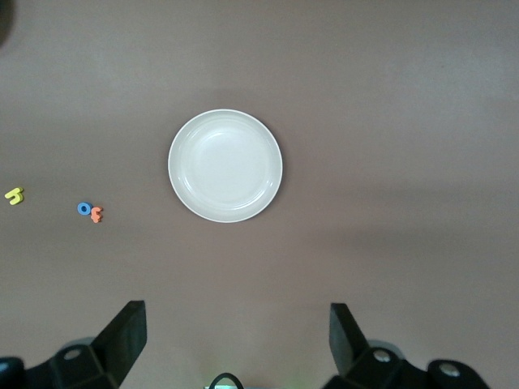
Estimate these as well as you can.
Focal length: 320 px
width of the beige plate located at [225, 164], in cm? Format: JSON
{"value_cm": 19.9}
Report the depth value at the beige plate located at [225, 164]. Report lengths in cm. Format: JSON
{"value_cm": 56.4}
